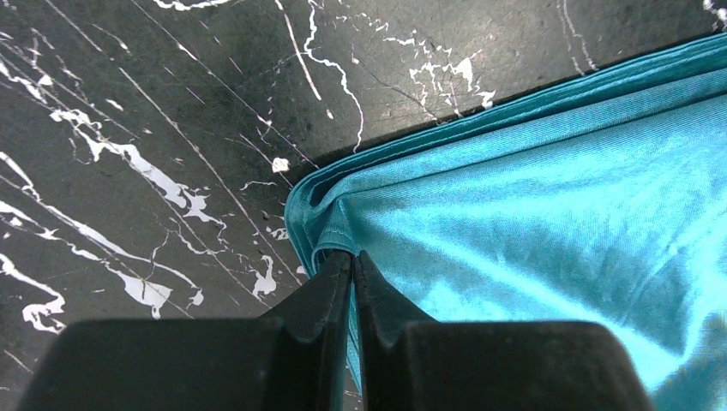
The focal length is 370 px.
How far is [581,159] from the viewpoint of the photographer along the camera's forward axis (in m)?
0.154

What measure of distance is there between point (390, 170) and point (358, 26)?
5.3cm

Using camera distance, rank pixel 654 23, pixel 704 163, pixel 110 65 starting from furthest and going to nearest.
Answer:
pixel 704 163 → pixel 654 23 → pixel 110 65

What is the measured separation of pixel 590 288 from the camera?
193mm

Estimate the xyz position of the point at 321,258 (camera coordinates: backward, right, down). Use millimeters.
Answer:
(-155, -15, 21)

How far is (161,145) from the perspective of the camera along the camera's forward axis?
12.8 cm

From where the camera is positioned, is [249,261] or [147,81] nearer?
[147,81]

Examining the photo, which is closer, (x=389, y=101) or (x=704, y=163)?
(x=389, y=101)

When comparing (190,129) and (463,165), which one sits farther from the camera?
(463,165)

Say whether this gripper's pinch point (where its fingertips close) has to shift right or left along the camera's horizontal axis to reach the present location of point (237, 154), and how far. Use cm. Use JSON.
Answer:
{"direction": "left", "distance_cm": 4.1}

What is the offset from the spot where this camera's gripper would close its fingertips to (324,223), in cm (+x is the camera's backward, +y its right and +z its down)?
(-0.2, -1.1, -1.2)

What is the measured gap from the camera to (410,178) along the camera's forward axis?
14.9 cm

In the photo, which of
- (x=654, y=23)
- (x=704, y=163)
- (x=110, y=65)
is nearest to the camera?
(x=110, y=65)

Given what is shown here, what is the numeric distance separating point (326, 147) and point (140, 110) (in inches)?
2.50

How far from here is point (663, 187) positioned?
0.552 ft

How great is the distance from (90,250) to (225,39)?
96 mm

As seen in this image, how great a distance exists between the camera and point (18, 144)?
0.395 feet

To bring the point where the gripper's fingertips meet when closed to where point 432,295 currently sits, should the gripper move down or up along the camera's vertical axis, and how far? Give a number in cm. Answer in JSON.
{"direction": "down", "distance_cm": 2.5}

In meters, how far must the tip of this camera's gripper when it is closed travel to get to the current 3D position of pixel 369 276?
0.041

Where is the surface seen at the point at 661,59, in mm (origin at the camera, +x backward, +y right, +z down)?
(-142, 118, -58)

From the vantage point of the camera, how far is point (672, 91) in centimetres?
14.6

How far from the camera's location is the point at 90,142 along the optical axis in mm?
124

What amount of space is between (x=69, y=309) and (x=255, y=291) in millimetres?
75

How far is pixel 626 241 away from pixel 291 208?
165mm

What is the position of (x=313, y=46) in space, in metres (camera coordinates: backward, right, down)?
(-0.122, -0.014, -0.054)

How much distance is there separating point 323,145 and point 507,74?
7.4 cm

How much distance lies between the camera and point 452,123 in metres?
0.142
